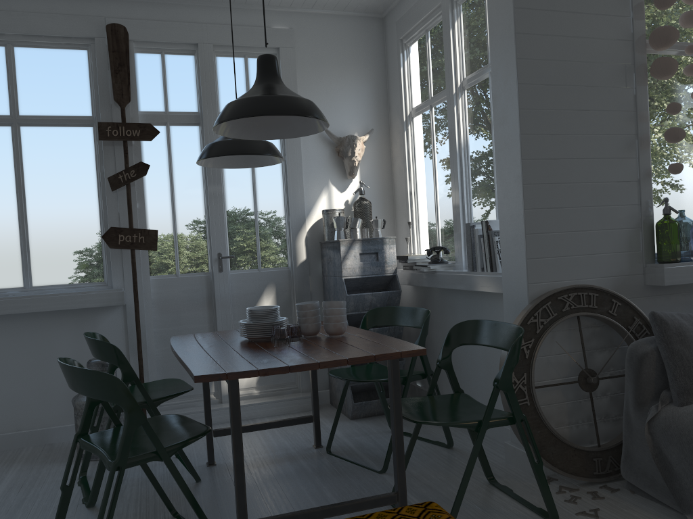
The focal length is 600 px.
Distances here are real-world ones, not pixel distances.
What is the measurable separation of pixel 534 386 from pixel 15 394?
4.00 metres

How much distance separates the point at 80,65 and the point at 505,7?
3.46 metres

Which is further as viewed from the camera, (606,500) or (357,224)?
(357,224)

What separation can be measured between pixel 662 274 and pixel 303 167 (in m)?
3.14

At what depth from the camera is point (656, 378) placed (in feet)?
10.7

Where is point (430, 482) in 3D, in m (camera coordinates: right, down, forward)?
(0.50, 1.28, 3.62)

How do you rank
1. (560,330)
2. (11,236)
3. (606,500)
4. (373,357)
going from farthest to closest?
(11,236) → (560,330) → (606,500) → (373,357)

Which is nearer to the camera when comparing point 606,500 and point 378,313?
point 606,500

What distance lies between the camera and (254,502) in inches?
137

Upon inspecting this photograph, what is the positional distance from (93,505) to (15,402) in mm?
1760

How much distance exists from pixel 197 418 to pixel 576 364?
10.2 ft

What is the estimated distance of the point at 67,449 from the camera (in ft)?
15.5

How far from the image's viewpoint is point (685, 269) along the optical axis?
12.3 feet

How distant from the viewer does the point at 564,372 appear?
3662 millimetres

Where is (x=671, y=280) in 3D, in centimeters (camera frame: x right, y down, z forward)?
(200, 6, 370)

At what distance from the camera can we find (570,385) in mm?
3674

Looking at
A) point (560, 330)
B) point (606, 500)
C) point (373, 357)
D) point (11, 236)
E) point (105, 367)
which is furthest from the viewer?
point (11, 236)

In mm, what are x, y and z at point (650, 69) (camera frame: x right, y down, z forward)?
(1925, -1278, 3807)

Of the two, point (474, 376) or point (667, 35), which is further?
point (474, 376)

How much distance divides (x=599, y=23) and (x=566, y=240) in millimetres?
1368

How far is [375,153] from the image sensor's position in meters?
5.77

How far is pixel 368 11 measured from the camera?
5.67 metres

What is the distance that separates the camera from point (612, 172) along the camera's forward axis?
376 centimetres
